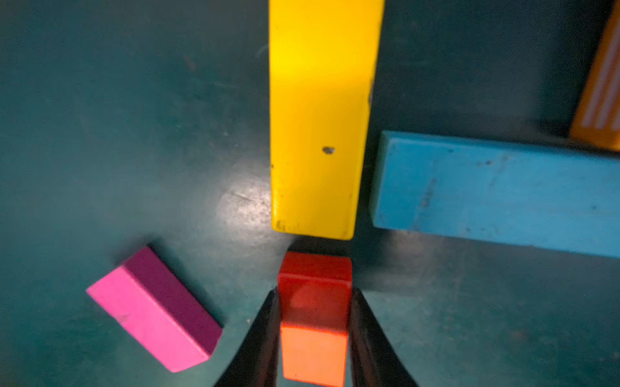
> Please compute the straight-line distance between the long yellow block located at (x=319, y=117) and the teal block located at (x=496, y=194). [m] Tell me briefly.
approx 0.06 m
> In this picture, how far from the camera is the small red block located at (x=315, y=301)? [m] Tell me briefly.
Depth: 0.09 m.
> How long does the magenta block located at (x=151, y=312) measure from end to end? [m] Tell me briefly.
About 0.06 m, I think.
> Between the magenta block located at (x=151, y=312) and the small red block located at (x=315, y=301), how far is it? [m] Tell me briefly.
0.08 m or so.
